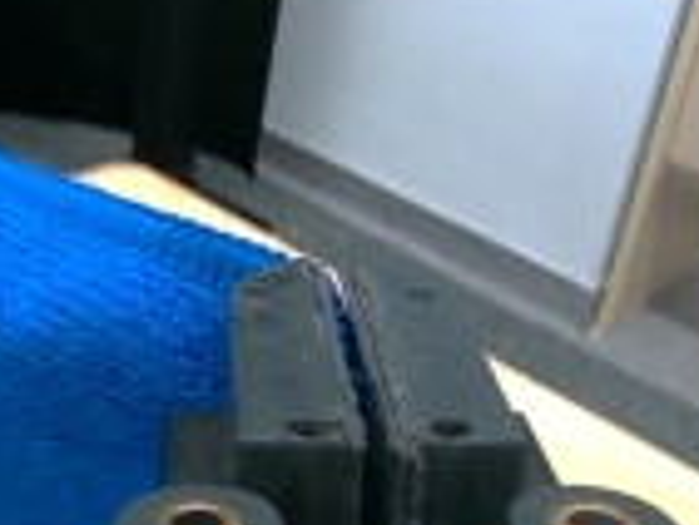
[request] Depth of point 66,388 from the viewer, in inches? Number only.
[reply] 5.2
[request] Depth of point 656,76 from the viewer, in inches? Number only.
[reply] 64.1
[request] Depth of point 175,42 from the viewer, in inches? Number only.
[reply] 68.9
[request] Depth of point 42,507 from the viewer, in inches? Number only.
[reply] 5.8
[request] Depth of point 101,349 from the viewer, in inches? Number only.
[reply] 5.1
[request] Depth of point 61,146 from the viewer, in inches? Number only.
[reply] 78.0
